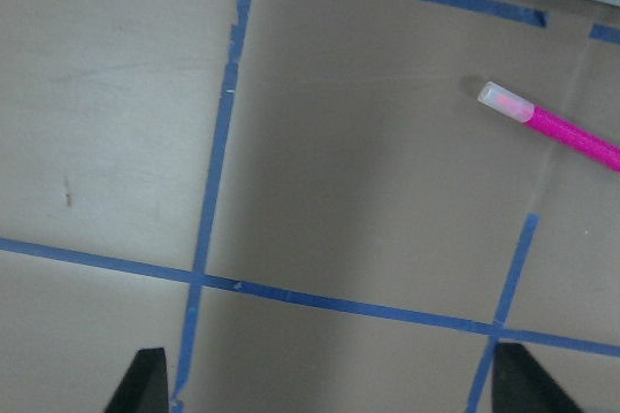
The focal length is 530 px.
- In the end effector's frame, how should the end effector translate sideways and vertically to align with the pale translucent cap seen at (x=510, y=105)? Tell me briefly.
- You'd move 14.9 centimetres right and 7.7 centimetres up.
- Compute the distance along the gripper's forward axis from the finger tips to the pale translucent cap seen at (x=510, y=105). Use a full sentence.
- The forward offset of the pale translucent cap seen at (x=510, y=105) from the gripper's fingertips along the gripper's axis is 23.0 centimetres.
